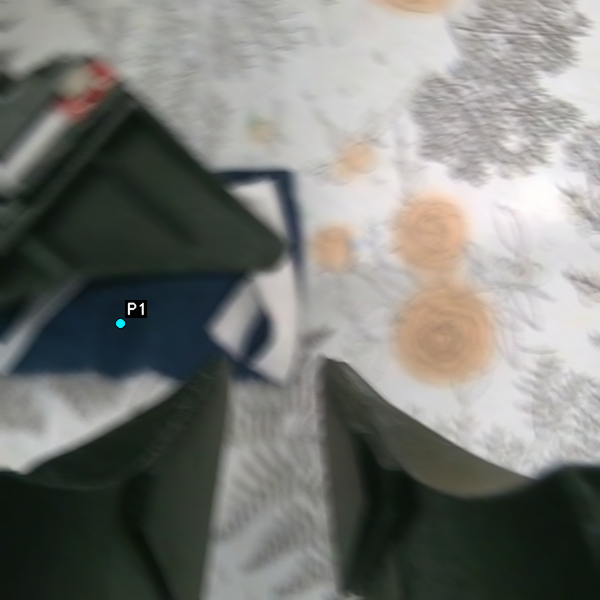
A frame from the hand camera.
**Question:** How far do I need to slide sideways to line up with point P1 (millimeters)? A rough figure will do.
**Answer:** left by 66 millimeters

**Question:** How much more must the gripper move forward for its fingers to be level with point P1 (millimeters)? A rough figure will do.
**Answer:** 62 millimeters

